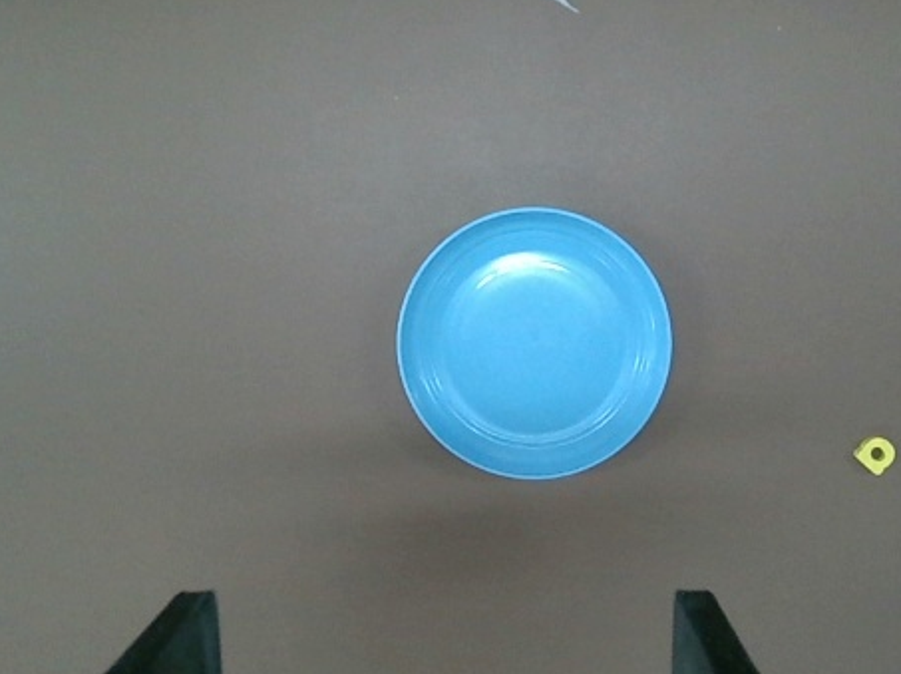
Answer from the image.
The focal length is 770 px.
Side offset from my fingertips to the blue plate near x=534, y=323? Give it in millimetres.
Answer:
37 millimetres right
vertical offset of the blue plate near x=534, y=323 from the tool axis in the gripper's frame? Give it in millimetres.
Answer:
22 millimetres up
What's the along-axis gap between the gripper tips and the blue plate near x=534, y=323? Give it in millimetres.
Answer:
412 millimetres
